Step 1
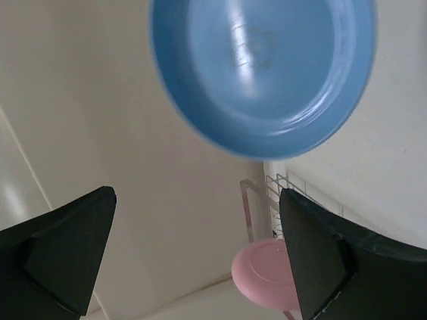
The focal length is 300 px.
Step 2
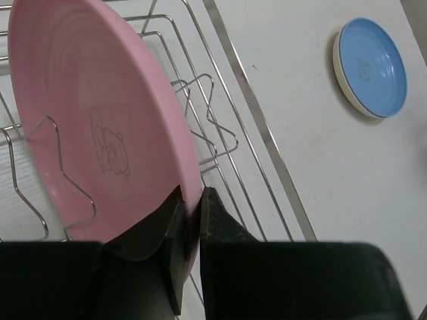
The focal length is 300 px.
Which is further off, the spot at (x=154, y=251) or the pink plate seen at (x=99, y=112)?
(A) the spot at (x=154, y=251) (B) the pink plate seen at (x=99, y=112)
(B)

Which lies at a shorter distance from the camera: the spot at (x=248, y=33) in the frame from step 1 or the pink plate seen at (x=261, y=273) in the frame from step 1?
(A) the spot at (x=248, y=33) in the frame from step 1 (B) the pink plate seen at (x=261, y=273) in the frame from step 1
(A)

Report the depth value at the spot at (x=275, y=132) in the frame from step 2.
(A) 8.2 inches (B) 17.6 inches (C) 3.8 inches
(B)

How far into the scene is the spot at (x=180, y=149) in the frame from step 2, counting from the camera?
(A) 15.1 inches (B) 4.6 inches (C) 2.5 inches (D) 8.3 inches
(B)

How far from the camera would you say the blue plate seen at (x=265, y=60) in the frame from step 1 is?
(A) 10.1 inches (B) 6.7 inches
(A)

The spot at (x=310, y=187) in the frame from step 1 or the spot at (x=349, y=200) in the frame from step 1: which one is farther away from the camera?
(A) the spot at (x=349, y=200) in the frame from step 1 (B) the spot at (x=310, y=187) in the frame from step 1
(B)

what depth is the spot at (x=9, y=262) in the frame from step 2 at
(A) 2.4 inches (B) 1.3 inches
(B)

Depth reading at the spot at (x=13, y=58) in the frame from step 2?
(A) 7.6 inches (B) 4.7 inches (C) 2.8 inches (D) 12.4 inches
(A)

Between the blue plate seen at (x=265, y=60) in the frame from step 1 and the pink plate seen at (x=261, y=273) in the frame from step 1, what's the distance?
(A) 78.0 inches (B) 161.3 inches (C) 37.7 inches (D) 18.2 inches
(D)

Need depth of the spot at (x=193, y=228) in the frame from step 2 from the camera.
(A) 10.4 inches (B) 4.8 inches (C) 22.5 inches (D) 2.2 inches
(B)

